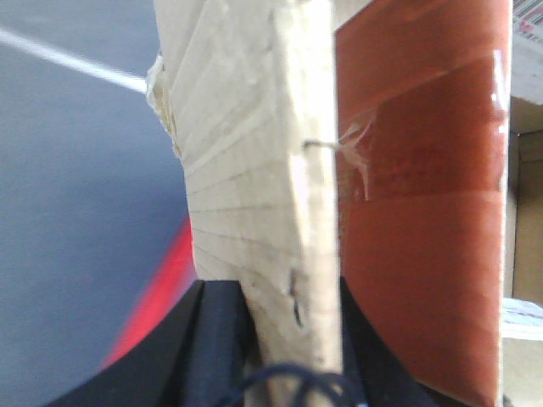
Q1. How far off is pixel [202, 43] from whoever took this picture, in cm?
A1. 11.9

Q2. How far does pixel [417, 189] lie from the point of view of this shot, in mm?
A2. 156

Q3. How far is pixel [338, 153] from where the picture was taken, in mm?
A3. 207

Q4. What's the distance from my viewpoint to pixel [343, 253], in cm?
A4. 21.3

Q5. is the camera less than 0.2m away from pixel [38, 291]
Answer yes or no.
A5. no

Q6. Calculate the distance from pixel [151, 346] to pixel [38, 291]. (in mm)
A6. 442

